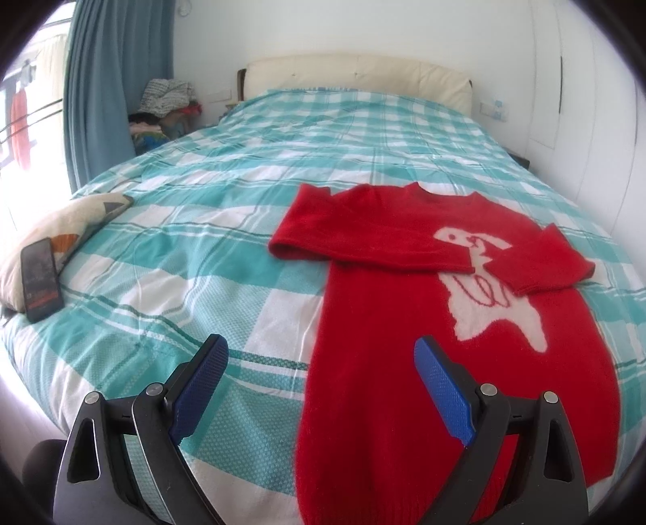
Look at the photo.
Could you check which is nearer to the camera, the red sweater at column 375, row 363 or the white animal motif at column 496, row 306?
the red sweater
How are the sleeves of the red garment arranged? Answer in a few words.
Folded in across the front
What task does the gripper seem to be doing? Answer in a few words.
Folding a piece of clothing
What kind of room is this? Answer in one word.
Bedroom
